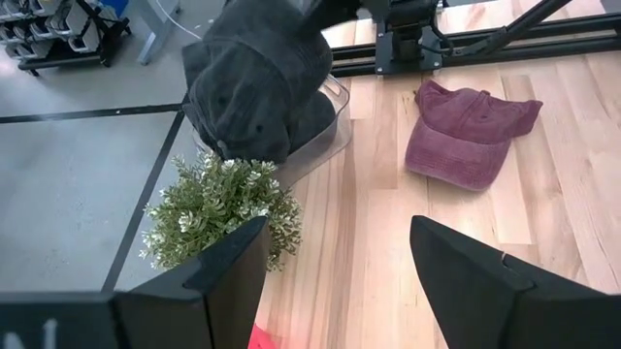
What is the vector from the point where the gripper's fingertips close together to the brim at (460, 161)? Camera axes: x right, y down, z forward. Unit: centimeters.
(21.3, -4.4, 36.4)
